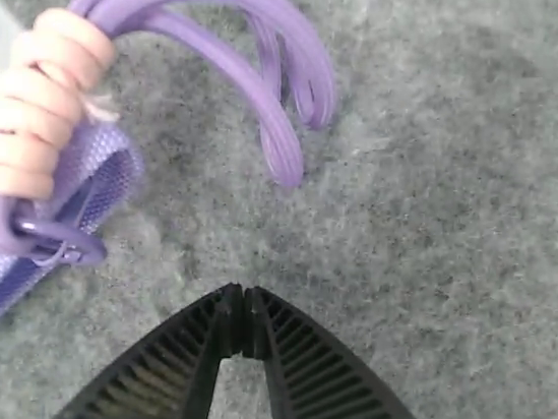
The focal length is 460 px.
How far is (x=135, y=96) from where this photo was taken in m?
0.15

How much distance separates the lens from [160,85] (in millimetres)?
146

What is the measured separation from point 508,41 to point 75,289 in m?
0.16

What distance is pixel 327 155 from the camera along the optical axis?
0.469ft

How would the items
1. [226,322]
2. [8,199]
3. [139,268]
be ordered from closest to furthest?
1. [8,199]
2. [226,322]
3. [139,268]

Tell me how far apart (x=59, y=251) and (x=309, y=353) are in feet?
0.19

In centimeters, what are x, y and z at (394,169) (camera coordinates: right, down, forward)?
(3.6, -1.2, 14.3)

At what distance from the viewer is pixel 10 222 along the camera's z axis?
85 mm

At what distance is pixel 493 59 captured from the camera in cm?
14.9

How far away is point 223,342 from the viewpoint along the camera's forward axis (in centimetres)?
11.6

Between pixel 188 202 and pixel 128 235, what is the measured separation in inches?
0.80

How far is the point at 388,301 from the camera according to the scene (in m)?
0.14

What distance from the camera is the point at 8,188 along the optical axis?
0.276 ft

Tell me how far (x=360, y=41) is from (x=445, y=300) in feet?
0.28

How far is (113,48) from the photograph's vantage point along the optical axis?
0.322 ft

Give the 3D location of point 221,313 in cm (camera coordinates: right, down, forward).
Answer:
(-1.5, 2.6, 11.5)

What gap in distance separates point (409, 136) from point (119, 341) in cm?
10.8

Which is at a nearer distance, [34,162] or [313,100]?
[34,162]

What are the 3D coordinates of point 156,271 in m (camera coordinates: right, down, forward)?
(-0.037, 0.018, 0.137)

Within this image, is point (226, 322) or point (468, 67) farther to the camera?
point (468, 67)

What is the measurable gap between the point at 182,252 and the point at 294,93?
60mm

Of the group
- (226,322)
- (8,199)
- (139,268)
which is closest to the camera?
(8,199)

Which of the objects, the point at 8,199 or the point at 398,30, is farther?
the point at 398,30
